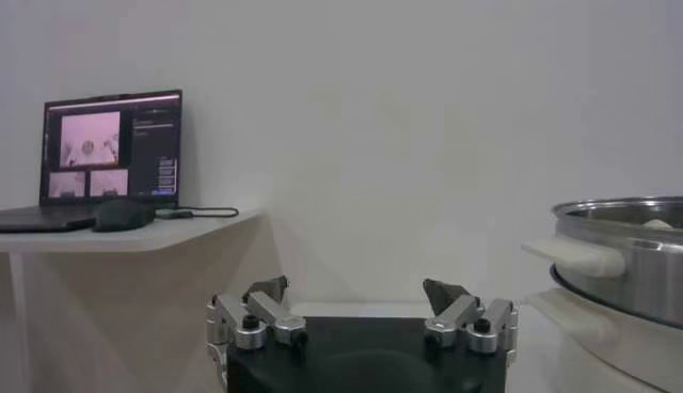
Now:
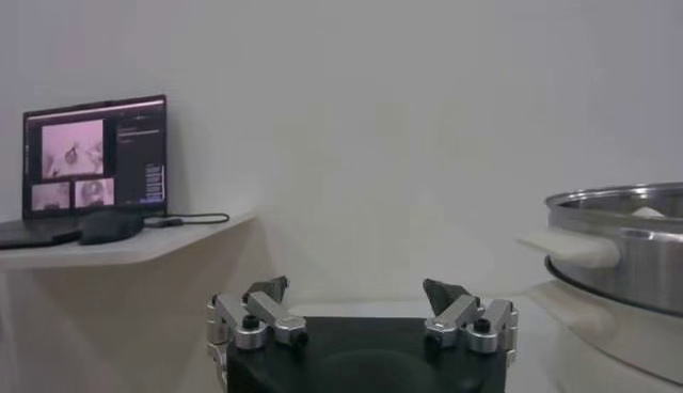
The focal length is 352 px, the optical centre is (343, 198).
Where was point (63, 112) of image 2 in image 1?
[82, 103]
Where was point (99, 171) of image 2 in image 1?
[114, 162]
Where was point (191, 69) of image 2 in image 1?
[207, 65]
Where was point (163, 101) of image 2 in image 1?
[179, 96]
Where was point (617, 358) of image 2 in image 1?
[619, 368]
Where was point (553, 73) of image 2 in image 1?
[567, 80]
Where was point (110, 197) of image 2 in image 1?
[124, 187]
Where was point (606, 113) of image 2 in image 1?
[621, 123]
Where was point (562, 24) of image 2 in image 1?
[579, 31]
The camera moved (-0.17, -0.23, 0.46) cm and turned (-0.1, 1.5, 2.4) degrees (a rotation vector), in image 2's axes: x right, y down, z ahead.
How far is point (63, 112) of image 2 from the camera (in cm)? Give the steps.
In image 1: (82, 103)
Lens distortion: small
Corrected for the turn = (82, 103) rotated by (0.1, -1.5, -2.4) degrees = (63, 112)
Shift in x = 63 - 63 = 0 px, too small to triangulate
Depth by eye ~ 77.1 cm
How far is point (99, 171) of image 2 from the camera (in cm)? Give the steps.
In image 1: (114, 162)
Lens distortion: small
Corrected for the turn = (114, 162) rotated by (0.1, -1.5, -2.4) degrees = (99, 171)
Shift in x = 99 - 99 = 0 px, too small to triangulate
Depth by eye ~ 74.6 cm
